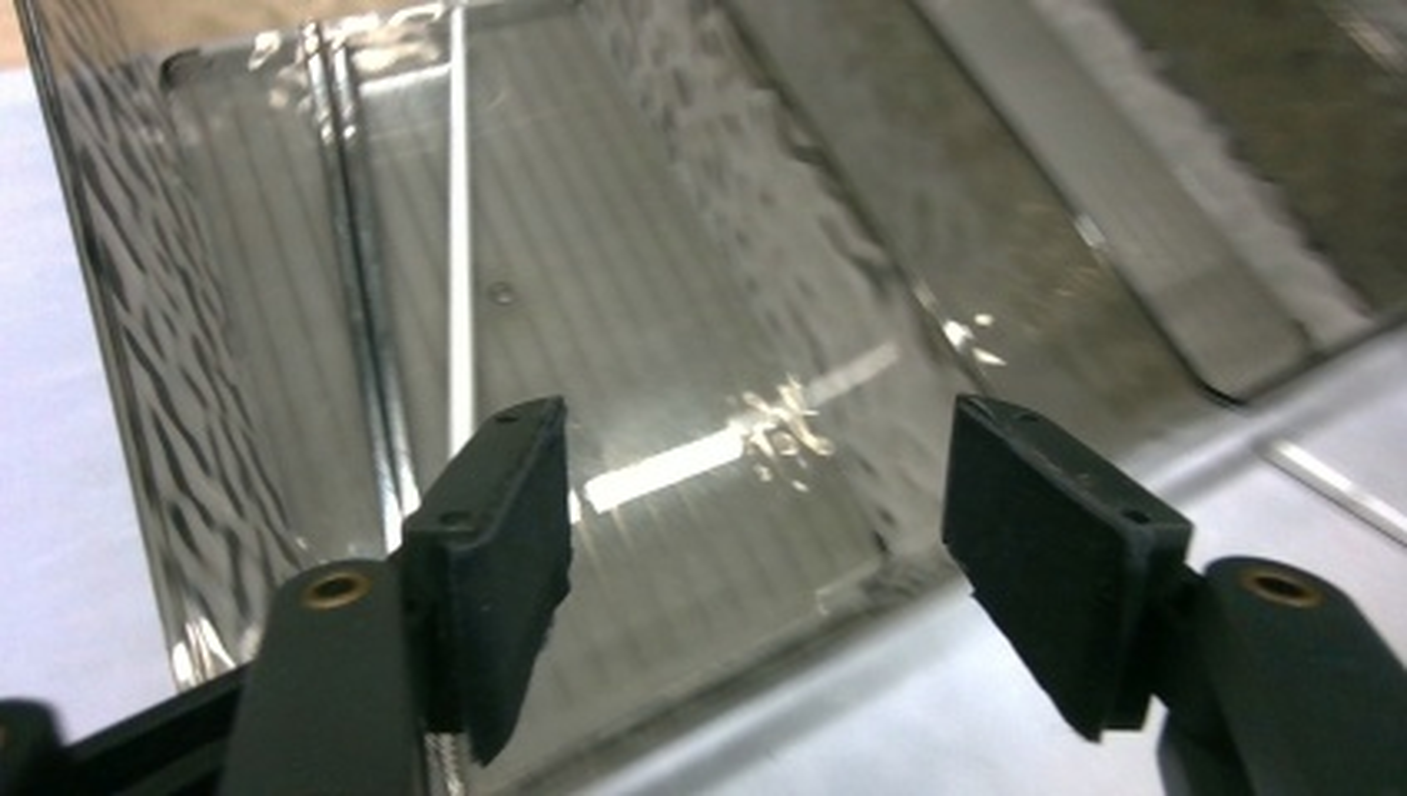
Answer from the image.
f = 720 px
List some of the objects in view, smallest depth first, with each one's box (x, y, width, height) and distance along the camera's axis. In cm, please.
metal rod: [448, 3, 30, 451]; 21.1 cm
clear plastic tray: [23, 0, 1192, 789]; 23.4 cm
metal rod: [322, 36, 96, 481]; 24.3 cm
metal rod: [1261, 441, 146, 103]; 25.2 cm

